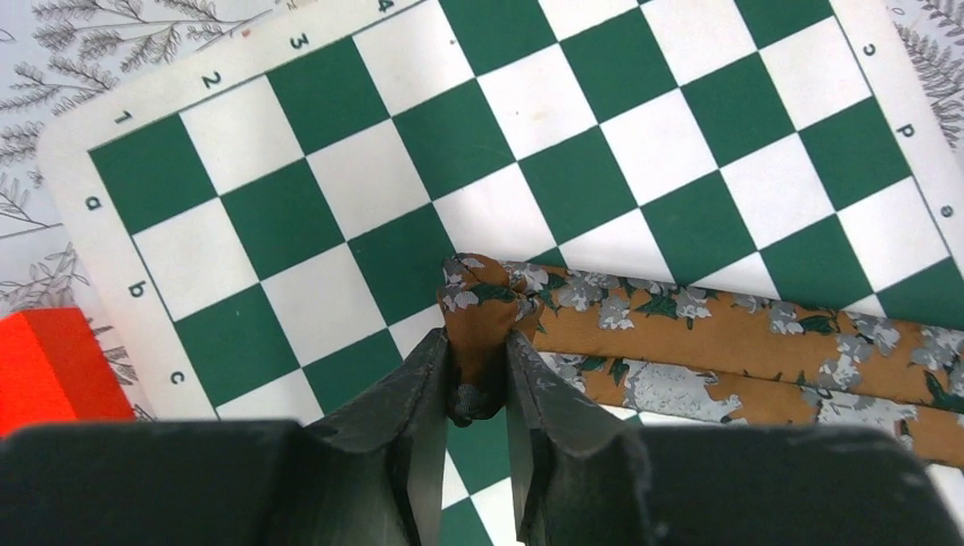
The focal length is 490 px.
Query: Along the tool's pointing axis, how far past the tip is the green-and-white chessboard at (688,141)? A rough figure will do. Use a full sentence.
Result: The green-and-white chessboard at (688,141) lies ahead of the gripper tips, along the gripper axis, by 3 inches.
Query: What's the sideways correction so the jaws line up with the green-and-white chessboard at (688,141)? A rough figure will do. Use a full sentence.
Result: The arm's lateral step to align the jaws with the green-and-white chessboard at (688,141) is 3 inches to the right.
